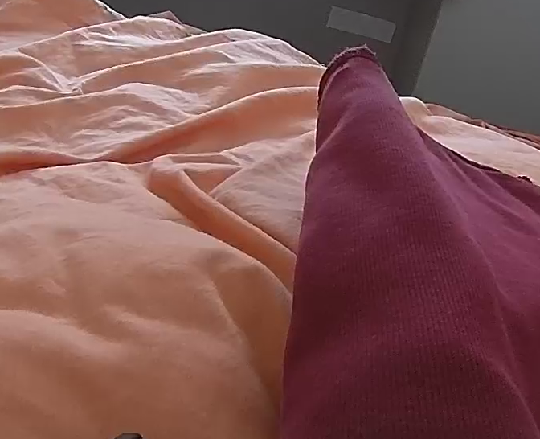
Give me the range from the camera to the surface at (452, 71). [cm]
173.9cm, roughly.
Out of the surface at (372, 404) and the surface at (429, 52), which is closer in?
the surface at (372, 404)
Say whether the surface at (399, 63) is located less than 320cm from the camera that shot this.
Yes.
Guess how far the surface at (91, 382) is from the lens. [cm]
15.7cm from the camera.
